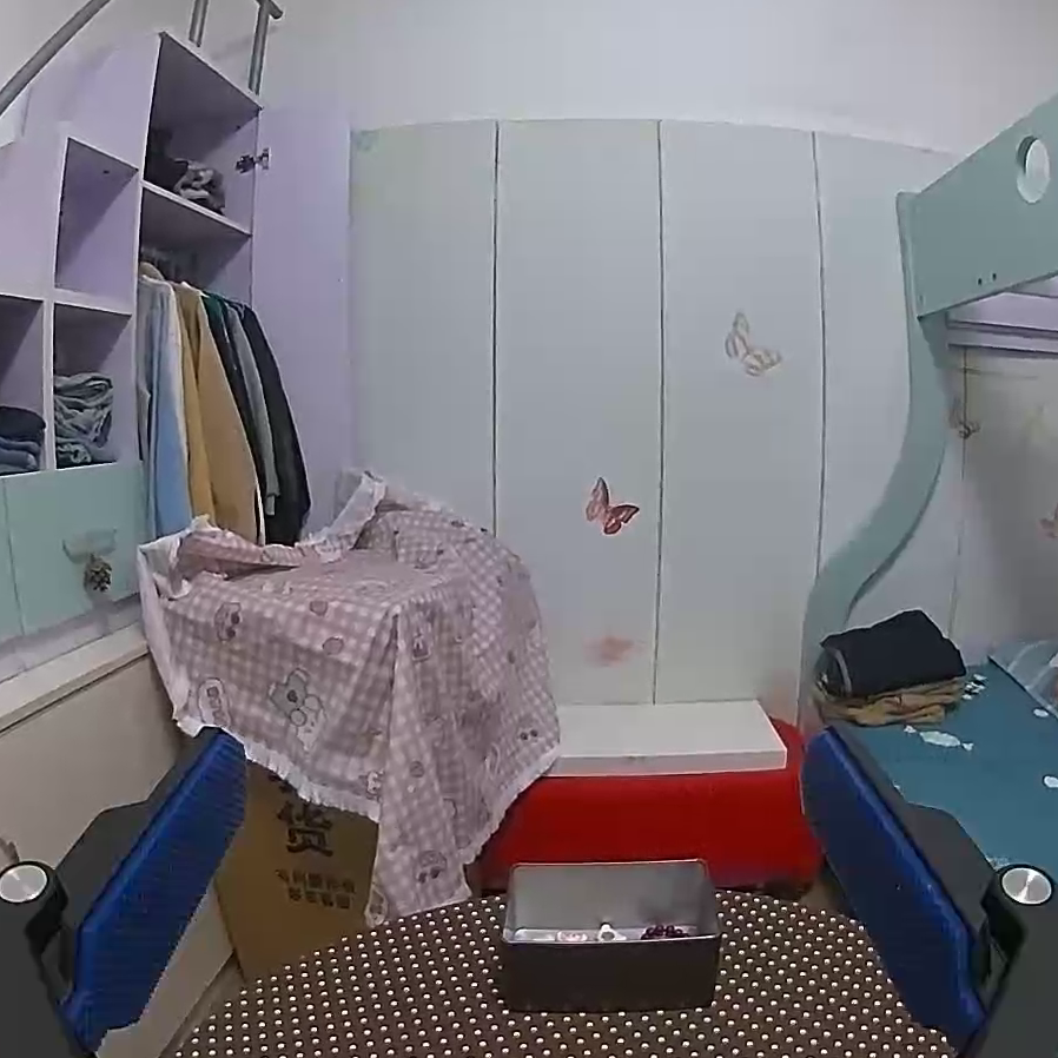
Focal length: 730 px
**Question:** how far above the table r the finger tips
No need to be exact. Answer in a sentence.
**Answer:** To bring its tips level with the table, the hand must descend 33 centimetres.

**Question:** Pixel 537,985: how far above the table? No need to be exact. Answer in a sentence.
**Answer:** Relative to the table, the height of pixel 537,985 is 3 centimetres.

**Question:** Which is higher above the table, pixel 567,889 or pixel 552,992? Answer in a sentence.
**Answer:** Of pixel 567,889 and pixel 552,992, pixel 567,889 is higher.

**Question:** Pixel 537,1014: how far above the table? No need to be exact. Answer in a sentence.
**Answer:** Measured up from the table, pixel 537,1014 is at 0 centimetres.

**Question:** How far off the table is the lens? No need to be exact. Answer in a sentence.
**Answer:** The camera is 38 centimetres above the table.

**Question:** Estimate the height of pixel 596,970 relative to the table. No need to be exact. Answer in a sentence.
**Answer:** Pixel 596,970 is 4 centimetres above the table.

